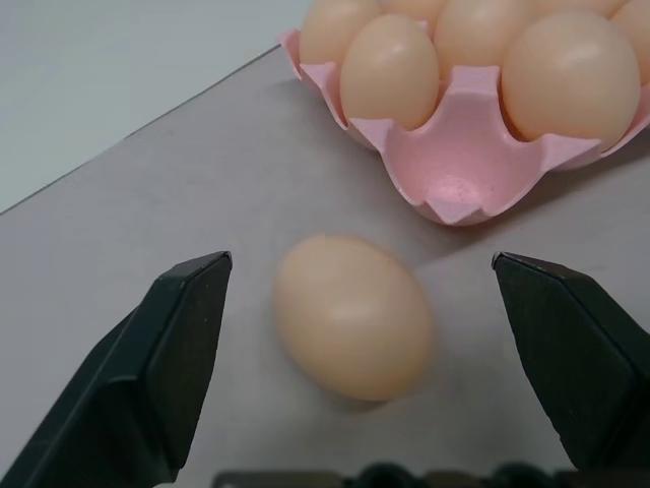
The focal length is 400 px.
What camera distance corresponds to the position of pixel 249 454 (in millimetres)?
99

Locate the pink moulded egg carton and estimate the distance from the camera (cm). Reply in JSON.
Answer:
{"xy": [462, 168], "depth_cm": 13.7}

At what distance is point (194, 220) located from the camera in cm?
15.1

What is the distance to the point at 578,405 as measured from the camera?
0.07 m

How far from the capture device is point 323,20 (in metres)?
0.16

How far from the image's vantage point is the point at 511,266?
0.299ft

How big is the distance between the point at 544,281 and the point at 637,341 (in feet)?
0.07

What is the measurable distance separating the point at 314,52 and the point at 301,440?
146 mm

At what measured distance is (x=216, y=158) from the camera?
172mm

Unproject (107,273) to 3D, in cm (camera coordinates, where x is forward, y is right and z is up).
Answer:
(14.0, -7.6, -1.0)

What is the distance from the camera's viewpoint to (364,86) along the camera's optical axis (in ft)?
0.45

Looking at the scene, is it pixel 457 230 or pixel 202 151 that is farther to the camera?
pixel 202 151

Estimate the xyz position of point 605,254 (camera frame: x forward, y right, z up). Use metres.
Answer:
(0.124, 0.089, -0.003)

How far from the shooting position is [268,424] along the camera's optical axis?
103 mm

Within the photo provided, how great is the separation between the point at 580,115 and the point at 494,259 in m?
0.06

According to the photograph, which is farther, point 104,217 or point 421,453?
point 104,217

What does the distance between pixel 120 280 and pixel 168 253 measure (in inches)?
0.71

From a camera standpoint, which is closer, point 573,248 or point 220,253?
point 220,253
